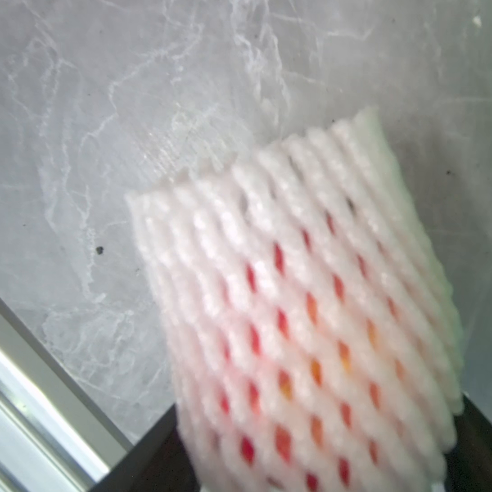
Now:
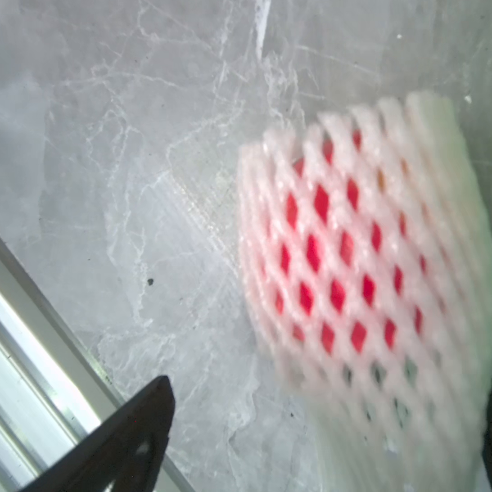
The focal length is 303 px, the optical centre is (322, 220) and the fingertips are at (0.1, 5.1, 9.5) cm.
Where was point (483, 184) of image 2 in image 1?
out of view
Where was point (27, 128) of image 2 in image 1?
out of view
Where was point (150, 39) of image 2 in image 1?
out of view
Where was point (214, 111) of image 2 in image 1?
[166, 38]
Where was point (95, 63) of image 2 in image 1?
out of view
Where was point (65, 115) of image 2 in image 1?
out of view
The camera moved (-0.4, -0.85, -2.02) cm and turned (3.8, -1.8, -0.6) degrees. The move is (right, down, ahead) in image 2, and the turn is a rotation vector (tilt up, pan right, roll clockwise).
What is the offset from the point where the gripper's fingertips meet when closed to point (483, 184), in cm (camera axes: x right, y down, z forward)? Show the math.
Match in image 1: out of view, so can't triangulate
Estimated depth ~ 12.6 cm
Right of the camera = (x - centre x) * depth / focal length = (483 - 322) * 12.6 / 303 = 6.7 cm
Down from the camera = (y - centre y) * depth / focal length = (184 - 220) * 12.6 / 303 = -1.5 cm
From the fingertips = (right, down, depth) - fingertips = (6.7, -1.5, 12.6) - (0.1, 5.1, 9.5) = (6.6, -6.6, 3.1) cm
Between the fingers? no
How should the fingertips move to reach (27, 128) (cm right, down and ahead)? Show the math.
Match in image 1: out of view, so can't triangulate
Estimated depth ~ 14.0 cm
Right of the camera ~ -13.7 cm
Down from the camera ~ -4.0 cm
From the fingertips = (right, down, depth) - fingertips = (-13.7, -4.0, 14.0) - (0.1, 5.1, 9.5) = (-13.8, -9.1, 4.5) cm
Between the fingers? no
